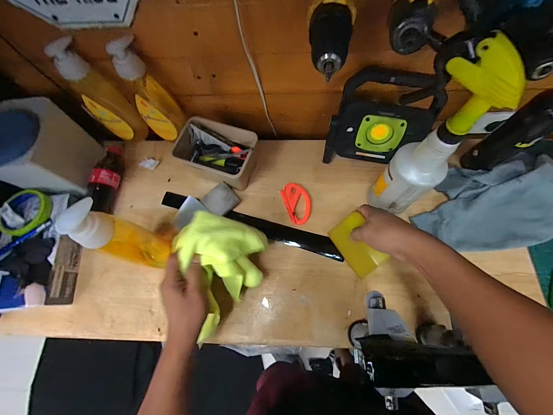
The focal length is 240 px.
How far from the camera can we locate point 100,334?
48.0cm

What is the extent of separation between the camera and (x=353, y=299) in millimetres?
468

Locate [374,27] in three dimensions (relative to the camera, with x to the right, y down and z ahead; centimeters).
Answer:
(16.3, -29.8, 40.2)

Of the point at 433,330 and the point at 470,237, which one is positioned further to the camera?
the point at 470,237

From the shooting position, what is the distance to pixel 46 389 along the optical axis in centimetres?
117.9

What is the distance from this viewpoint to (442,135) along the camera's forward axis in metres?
0.327

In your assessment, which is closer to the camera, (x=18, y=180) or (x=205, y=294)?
(x=205, y=294)

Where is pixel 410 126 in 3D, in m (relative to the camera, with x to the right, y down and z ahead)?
(0.254, -0.153, 0.459)

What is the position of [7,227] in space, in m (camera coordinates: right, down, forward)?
(-0.528, 0.039, 0.477)

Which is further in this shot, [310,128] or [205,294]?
[310,128]

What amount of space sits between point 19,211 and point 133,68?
36.4 cm

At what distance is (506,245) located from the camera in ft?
1.589

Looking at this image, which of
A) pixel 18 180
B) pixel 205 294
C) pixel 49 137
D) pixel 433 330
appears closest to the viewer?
pixel 205 294

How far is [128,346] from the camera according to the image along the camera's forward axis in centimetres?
140.6

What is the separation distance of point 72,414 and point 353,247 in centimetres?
176.6

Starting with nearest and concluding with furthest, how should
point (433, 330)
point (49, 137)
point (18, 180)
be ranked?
1. point (433, 330)
2. point (18, 180)
3. point (49, 137)

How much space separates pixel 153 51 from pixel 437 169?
0.523m

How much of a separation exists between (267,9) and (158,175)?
16.01 inches

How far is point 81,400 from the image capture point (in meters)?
1.275

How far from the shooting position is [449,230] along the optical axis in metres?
0.495

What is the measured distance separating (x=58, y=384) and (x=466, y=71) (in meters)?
1.890

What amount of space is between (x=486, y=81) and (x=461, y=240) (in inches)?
13.64

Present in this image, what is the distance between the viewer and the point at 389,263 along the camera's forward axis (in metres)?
0.491
